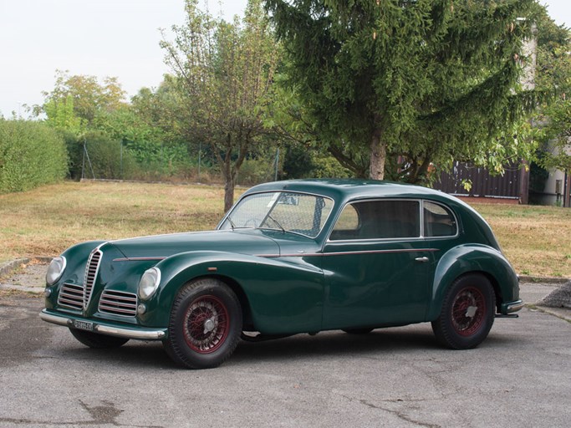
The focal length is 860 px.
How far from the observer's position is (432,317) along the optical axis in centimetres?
793

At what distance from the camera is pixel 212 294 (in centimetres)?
671

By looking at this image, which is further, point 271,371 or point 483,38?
point 483,38

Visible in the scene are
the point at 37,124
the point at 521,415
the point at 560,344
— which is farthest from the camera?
the point at 37,124

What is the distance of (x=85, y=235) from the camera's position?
1841cm

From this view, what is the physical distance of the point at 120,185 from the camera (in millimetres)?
44094

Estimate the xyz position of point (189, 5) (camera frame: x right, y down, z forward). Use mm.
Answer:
(-2681, -5816, 23969)

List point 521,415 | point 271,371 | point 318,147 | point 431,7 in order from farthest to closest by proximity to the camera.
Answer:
point 318,147, point 431,7, point 271,371, point 521,415

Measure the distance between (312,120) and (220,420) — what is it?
11408 mm

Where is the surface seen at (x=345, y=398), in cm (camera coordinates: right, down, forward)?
(42, 128, 598)

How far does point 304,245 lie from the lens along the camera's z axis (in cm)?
739

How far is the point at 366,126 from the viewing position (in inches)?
615

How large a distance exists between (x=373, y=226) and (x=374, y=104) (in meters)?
7.51

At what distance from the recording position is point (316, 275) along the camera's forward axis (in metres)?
7.28

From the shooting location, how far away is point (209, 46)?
24.2 meters

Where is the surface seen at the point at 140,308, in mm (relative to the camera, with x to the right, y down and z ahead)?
(-1103, 713, 6516)

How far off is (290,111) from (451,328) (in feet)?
36.7

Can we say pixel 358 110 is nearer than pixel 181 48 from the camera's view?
Yes

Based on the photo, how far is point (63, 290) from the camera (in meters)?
7.14

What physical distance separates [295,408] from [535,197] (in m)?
42.0

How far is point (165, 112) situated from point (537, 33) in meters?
12.5

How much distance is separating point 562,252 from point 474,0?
6.03 m

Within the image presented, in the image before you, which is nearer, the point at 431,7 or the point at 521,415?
the point at 521,415
